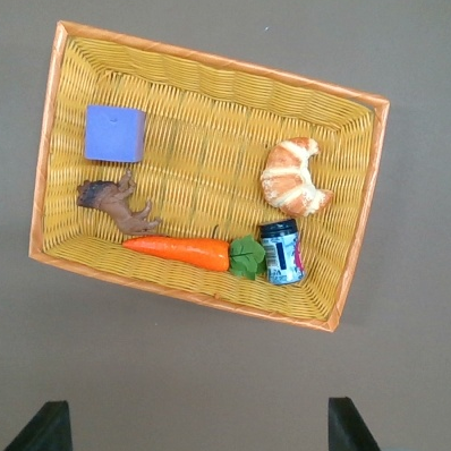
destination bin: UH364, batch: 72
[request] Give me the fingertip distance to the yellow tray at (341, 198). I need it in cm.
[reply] ~43.1 centimeters
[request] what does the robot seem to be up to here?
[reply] it looks like the gripper is hovering over a basket of mixed items, maybe to pick one out or put something in, but the exact task isn't clear.
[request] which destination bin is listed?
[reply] the destination bin is UH364.
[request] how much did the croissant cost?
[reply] i can't tell the croissant's price from a photo.
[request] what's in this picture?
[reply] a yellow woven basket on a grey surface holds a blue-purple block, a brown animal figure, a carrot, a croissant and a small container with a black lid, with two dark gripper tips at the bottom edge.
